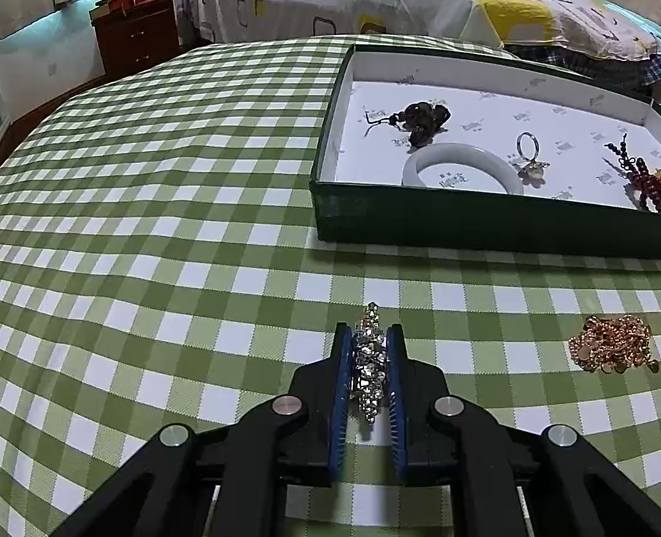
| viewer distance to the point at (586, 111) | 27.4 centimetres |
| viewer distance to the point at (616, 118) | 27.1 centimetres |
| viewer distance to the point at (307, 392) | 8.5 centimetres |
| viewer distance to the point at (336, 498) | 10.2 centimetres |
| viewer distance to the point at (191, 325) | 14.7 centimetres |
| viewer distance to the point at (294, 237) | 17.7 centimetres |
